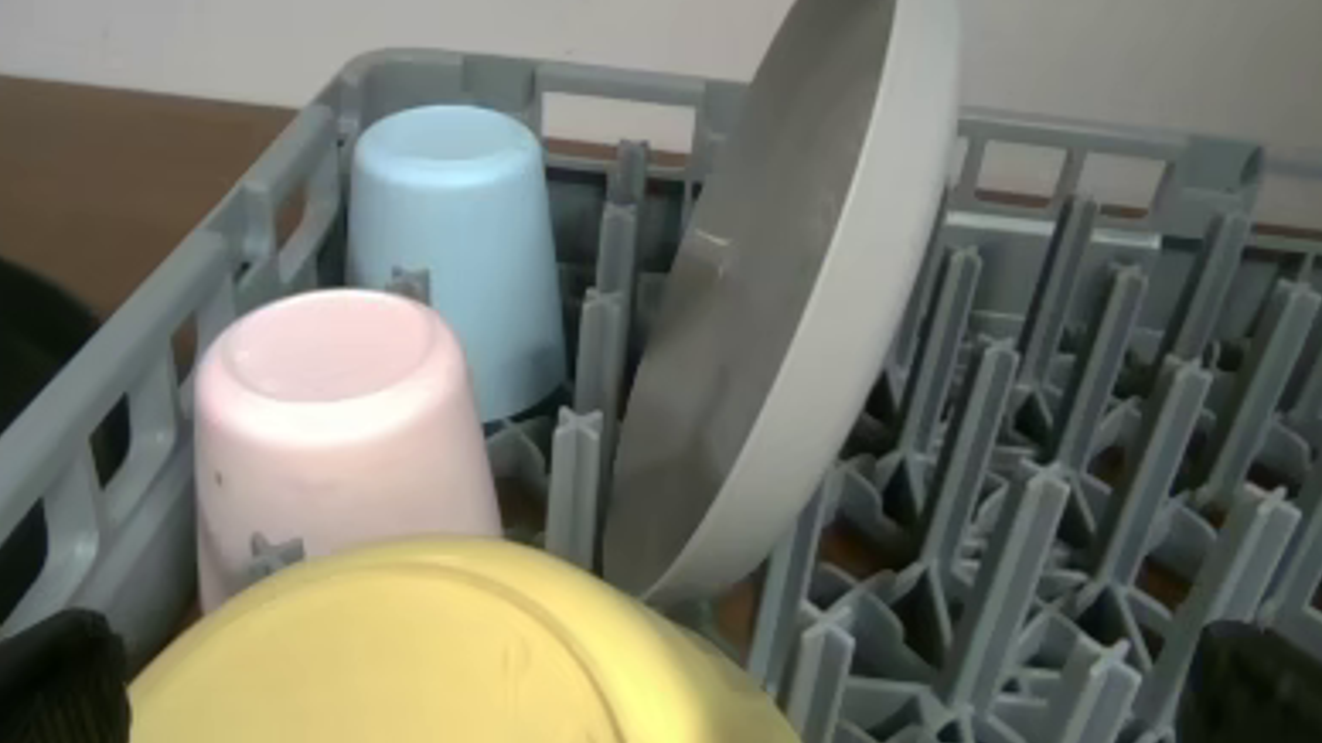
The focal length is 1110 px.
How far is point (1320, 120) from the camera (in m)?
0.601
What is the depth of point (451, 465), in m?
0.242
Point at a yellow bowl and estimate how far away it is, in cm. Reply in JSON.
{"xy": [434, 714], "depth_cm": 14.4}
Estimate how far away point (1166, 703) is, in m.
0.287
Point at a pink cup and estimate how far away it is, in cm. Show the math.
Location: (342, 461)
Opposite edges: (194, 469), (471, 395)
Apparent span = sqrt((471 - 194)^2 + (469 - 395)^2) = 287 px
True span: about 6.0 cm
Distance from the camera = focal length * true span / apparent span = 1110 * 6.0 / 287 = 23.2 cm
